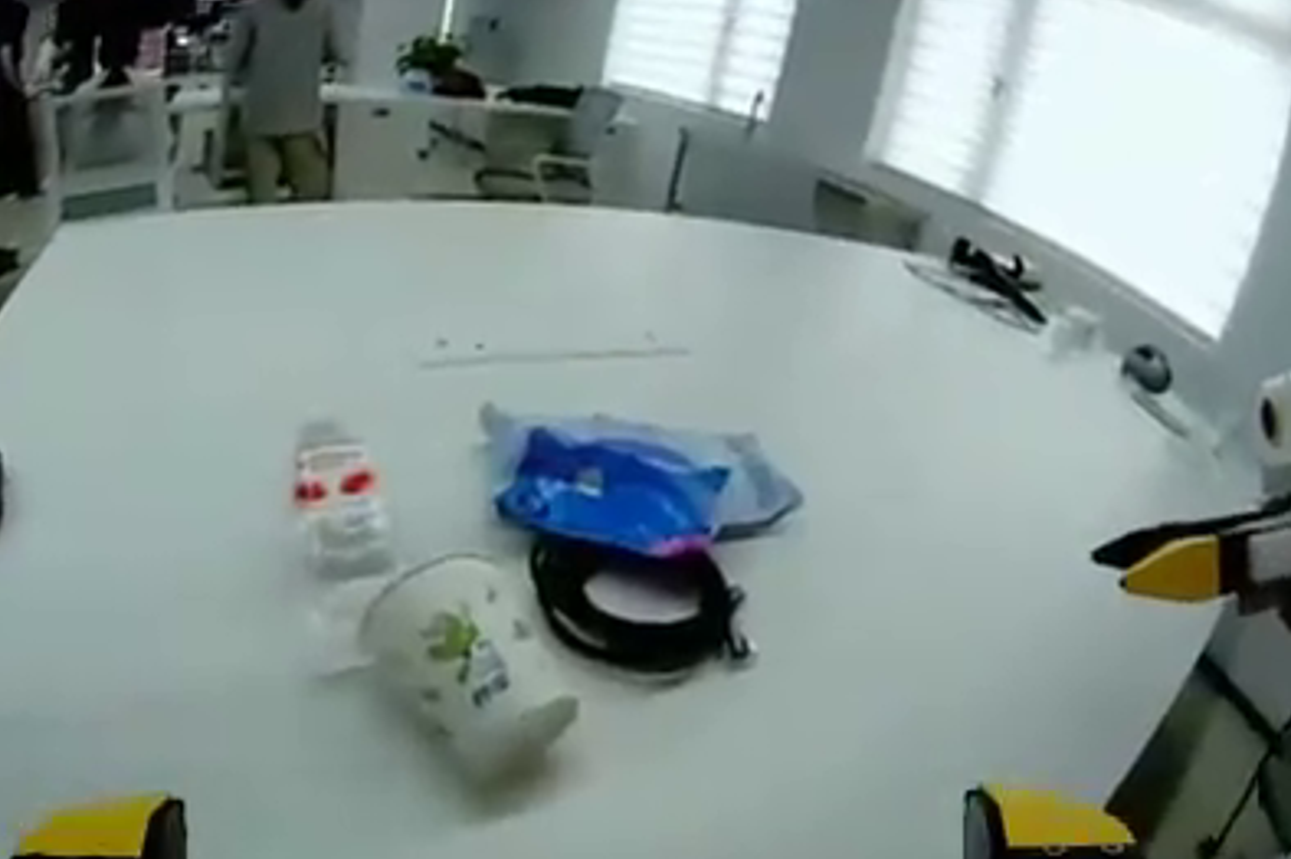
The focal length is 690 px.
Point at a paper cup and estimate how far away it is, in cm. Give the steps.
Position in the image: (453, 640)
Endpoints: (413, 568), (521, 763)
Span in pixels = sqrt((521 - 413)^2 + (763 - 568)^2) = 223 px
Actual span: about 9.4 cm
Distance = focal length * actual span / span in pixels = 690 * 9.4 / 223 = 29.1 cm
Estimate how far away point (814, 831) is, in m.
0.285
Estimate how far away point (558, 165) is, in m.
3.044
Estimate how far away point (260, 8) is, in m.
1.953
